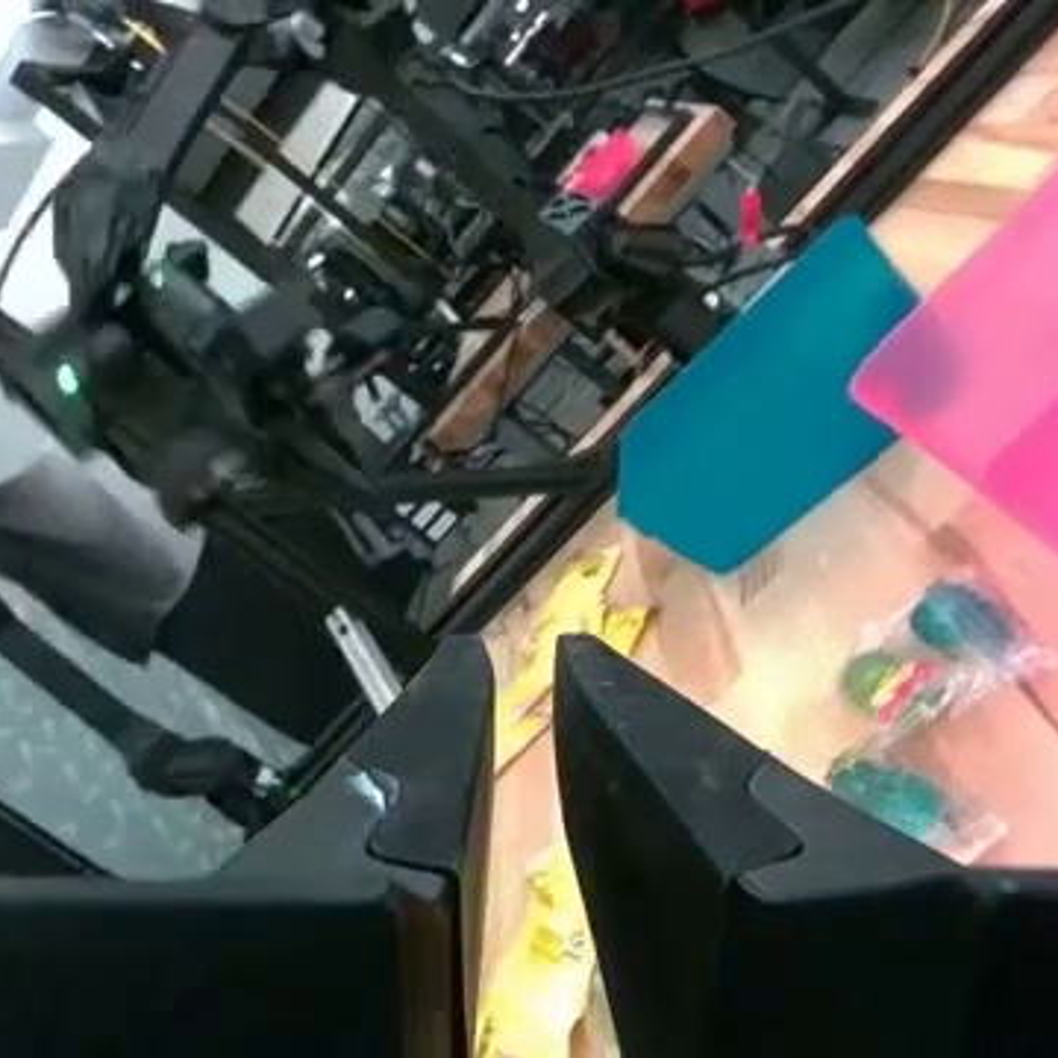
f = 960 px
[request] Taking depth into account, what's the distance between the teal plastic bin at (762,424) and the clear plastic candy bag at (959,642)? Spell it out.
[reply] One hundred sixty-one millimetres
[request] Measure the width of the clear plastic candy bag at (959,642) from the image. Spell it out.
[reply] Seventy millimetres
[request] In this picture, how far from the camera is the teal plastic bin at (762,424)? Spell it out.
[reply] Four hundred seventy-two millimetres
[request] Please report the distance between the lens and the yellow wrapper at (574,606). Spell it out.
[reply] Six hundred sixty-seven millimetres
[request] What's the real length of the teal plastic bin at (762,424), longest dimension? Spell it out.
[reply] One hundred seventy-two millimetres
